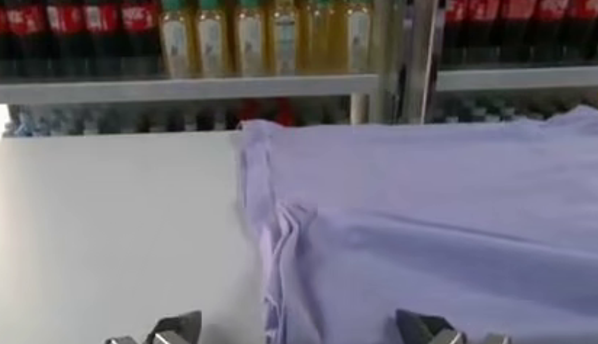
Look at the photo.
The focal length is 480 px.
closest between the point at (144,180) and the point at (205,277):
point at (205,277)
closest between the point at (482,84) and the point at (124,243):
point at (124,243)
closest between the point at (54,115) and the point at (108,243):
point at (108,243)
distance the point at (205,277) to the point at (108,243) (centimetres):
8
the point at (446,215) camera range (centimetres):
33
